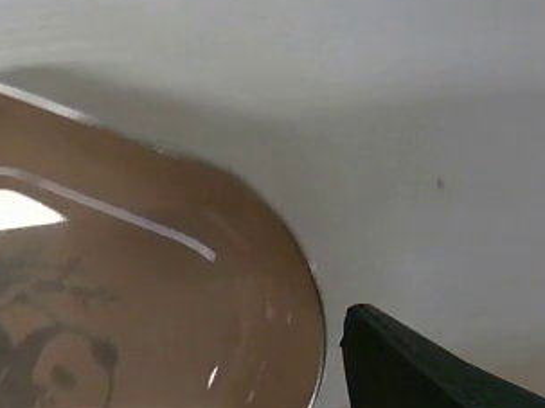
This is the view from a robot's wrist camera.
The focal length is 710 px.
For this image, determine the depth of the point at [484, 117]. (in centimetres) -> 20.4 centimetres
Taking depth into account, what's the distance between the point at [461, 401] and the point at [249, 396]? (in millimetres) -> 115 millimetres
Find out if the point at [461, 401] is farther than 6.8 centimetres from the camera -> Yes
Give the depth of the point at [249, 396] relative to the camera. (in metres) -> 0.200 metres
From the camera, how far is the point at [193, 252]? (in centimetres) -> 20.2 centimetres
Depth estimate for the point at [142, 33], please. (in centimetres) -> 19.6 centimetres
